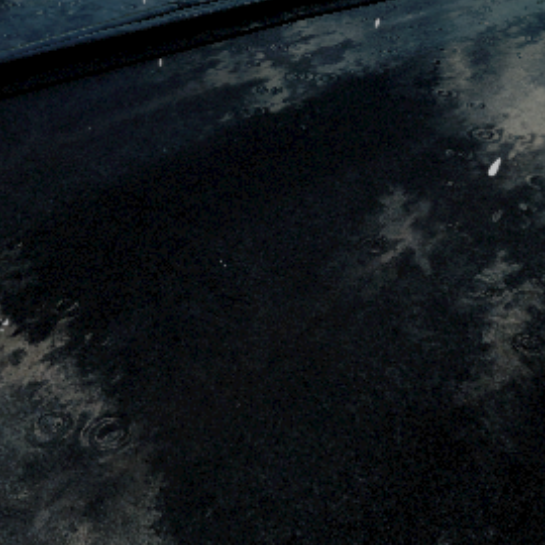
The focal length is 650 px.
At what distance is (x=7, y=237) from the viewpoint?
5.47m

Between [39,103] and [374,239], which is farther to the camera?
[39,103]

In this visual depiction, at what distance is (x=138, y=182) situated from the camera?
6.14 meters

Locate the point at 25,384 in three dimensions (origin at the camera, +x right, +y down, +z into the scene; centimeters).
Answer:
(-155, 71, 411)

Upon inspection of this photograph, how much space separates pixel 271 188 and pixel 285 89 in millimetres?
2356

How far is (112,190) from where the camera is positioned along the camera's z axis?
6.04 m

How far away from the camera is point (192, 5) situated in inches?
387

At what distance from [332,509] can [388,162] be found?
3.87 metres

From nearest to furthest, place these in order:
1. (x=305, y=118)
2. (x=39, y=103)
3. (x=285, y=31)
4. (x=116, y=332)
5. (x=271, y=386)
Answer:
(x=271, y=386)
(x=116, y=332)
(x=305, y=118)
(x=39, y=103)
(x=285, y=31)

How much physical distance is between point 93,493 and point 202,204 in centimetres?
296

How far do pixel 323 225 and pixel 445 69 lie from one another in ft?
13.0

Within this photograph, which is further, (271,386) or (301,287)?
(301,287)

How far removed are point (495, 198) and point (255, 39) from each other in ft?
16.5

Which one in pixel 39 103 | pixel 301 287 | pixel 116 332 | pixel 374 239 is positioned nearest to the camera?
pixel 116 332

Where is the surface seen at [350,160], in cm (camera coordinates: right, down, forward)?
(77, -110, 637)

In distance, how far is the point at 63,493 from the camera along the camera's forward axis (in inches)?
136

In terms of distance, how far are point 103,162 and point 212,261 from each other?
6.84 ft

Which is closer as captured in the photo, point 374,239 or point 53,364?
point 53,364

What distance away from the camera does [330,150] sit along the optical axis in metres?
6.55

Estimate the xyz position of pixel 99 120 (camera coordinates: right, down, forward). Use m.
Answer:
(-1.90, -1.68, 7.30)

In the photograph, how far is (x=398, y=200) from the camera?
5736 millimetres

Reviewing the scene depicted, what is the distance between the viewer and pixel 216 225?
217 inches

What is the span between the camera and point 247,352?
168 inches
